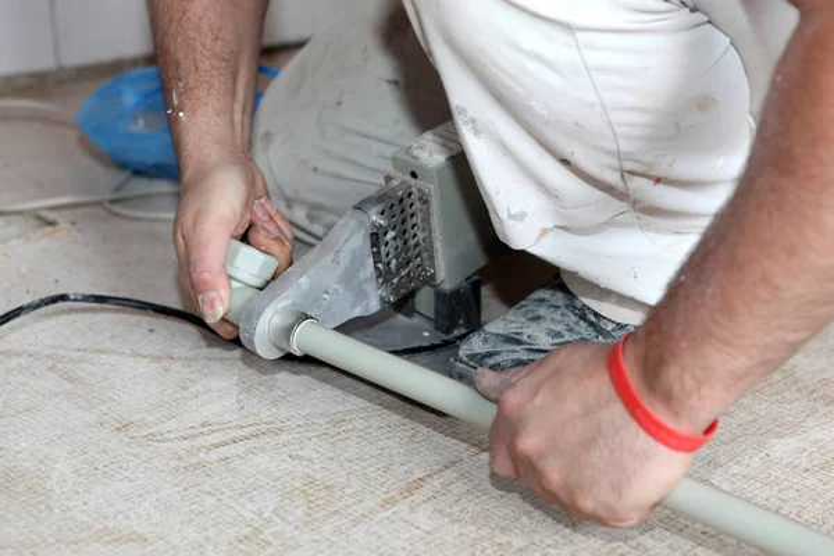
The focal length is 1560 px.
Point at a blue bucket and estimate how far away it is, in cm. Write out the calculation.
Position in the image: (136, 121)
Opposite edges: (79, 128), (257, 106)
Span in pixels = sqrt((257 - 79)^2 + (128 - 106)^2) = 179 px
Real span: about 15.9 cm
Depth = focal length * real span / span in pixels = 1560 * 15.9 / 179 = 138.6 cm
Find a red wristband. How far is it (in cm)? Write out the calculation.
Position in the image: (647, 413)
Opposite edges: (609, 355), (691, 451)
Span in pixels = sqrt((691 - 609)^2 + (451 - 355)^2) = 126 px
Real span: about 6.2 cm
Depth = focal length * real span / span in pixels = 1560 * 6.2 / 126 = 76.8 cm
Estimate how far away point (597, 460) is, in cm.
78.1
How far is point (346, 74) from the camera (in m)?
1.25
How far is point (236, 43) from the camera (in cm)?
112.0
